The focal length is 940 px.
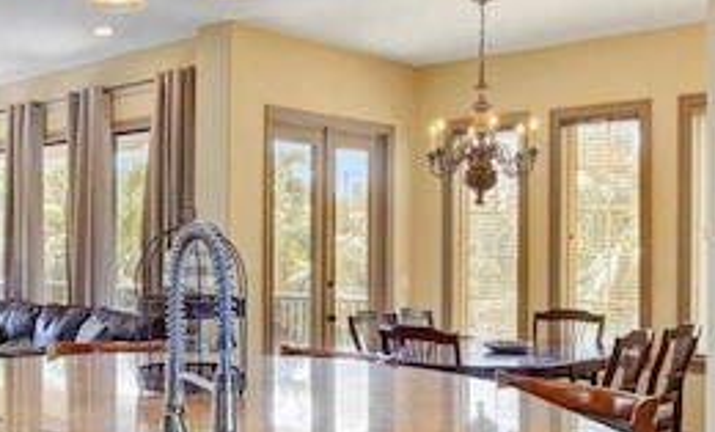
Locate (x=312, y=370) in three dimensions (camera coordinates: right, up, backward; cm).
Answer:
(-13, -42, -261)

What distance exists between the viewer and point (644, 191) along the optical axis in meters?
7.03

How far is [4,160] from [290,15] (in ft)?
12.2

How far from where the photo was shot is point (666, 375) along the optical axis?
565 centimetres

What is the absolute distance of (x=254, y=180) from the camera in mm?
6570

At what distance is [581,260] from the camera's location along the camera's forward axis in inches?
288

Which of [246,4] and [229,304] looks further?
[246,4]

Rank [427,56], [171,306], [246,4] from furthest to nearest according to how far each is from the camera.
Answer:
1. [427,56]
2. [246,4]
3. [171,306]

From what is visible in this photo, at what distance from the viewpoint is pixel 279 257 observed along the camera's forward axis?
6966 millimetres

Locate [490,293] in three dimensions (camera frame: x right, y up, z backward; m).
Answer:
(1.02, -0.61, -7.80)

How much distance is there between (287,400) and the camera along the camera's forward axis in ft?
6.85

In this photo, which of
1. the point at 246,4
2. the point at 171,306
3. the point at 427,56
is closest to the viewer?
the point at 171,306

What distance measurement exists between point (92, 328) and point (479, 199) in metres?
2.87

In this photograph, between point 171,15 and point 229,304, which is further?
point 171,15

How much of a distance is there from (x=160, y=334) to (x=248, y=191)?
45.9 inches

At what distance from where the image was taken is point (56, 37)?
21.8 feet

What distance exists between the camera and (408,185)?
8.20m

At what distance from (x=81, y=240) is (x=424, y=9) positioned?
3.30 metres

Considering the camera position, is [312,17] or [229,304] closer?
[229,304]

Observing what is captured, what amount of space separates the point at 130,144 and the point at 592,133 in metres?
3.55

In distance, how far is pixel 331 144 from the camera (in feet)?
24.4

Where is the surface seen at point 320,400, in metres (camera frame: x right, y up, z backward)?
(-0.09, -0.41, -2.10)

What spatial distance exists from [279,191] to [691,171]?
2794mm
